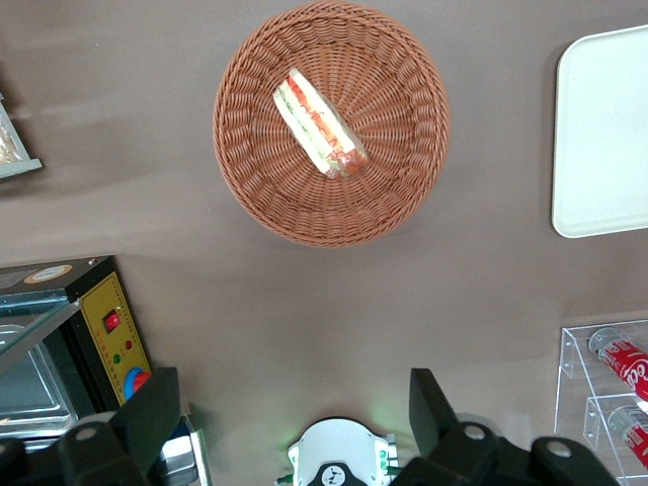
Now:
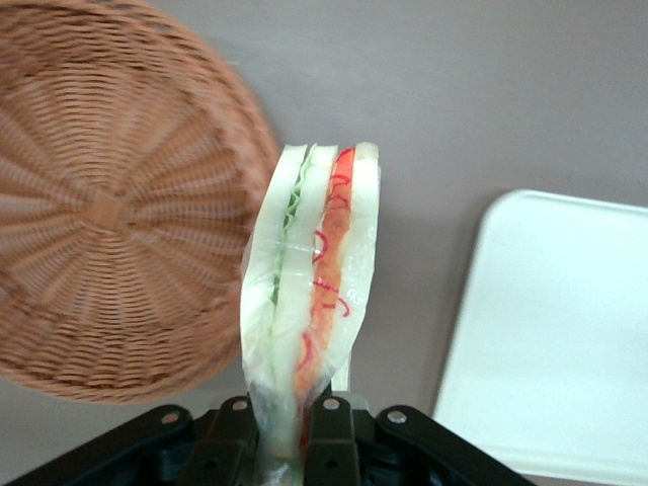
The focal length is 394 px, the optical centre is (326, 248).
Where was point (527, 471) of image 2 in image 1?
[624, 231]
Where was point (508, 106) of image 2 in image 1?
out of view
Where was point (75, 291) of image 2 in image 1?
[319, 189]
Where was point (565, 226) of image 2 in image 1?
[616, 52]
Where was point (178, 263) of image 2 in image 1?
[375, 153]
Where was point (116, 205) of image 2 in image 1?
hidden
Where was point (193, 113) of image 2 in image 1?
[368, 59]
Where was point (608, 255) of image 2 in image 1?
out of view
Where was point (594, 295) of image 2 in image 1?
out of view
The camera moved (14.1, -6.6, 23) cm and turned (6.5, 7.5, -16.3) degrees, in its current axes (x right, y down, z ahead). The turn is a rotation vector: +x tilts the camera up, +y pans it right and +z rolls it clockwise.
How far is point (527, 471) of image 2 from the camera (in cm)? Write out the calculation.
Same point in image 1: (624, 231)
Lens distortion: small
Corrected for the turn = (624, 231) rotated by (-6.5, -7.5, 16.3) degrees = (541, 346)
Parallax in y = 346 - 471 = -125 px
Pixels from centre = 346 - 248 = 98 px
Depth = (focal length * move down - pixels from centre * move ahead) / parallax = (394 * (-6.6) - 98 * 23) / (-125) = (-2600.4 - 2254) / (-125) = -4854.4 / (-125) = 38.8 cm
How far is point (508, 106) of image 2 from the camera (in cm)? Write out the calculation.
Same point in image 1: out of view, so can't triangulate
Estimated depth ~ 30.4 cm
